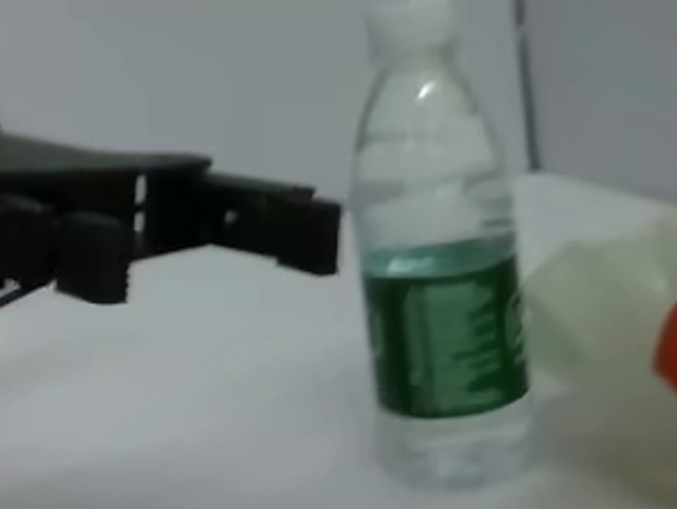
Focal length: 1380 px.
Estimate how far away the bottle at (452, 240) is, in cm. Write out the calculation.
Actual span ≈ 5.6 cm
Opposite edges: (361, 251), (515, 234)
Span in the image = √((515 − 361)² + (251 − 234)²) = 155 px
Depth = focal length × actual span ÷ span in the image = 1380 × 5.6 ÷ 155 = 49.9 cm
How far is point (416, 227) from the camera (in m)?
0.491
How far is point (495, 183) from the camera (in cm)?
50.0
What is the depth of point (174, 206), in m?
0.397
